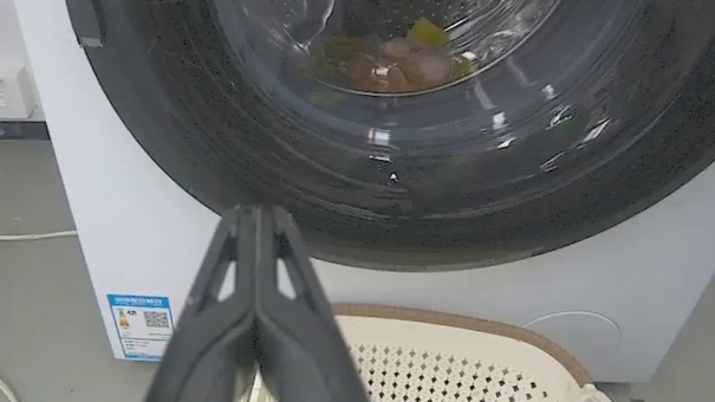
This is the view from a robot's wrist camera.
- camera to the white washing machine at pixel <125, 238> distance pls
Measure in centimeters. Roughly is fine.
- roughly 54 cm
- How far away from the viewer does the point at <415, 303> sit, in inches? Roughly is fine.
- roughly 24 in
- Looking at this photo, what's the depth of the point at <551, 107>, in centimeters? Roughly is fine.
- roughly 47 cm
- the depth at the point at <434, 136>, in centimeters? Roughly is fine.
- roughly 50 cm
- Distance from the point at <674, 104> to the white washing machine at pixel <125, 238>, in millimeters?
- roughly 469 mm
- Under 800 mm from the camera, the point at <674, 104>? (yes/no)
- yes
